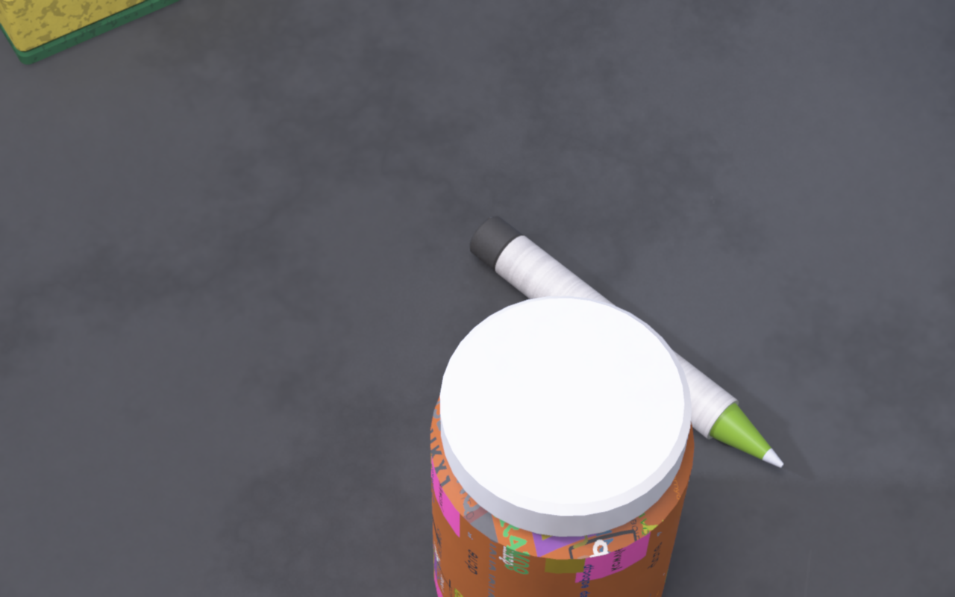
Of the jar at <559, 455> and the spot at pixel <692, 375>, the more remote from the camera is the spot at pixel <692, 375>.
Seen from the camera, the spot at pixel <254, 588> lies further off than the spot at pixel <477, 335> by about 7.3 centimeters.
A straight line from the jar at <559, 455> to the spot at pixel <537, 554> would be 2.5 centimeters long.
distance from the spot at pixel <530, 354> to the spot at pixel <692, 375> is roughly 11.0 centimeters
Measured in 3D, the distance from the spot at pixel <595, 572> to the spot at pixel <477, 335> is 6.3 centimeters.
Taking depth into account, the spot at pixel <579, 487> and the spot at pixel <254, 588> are 13.3 centimeters apart.
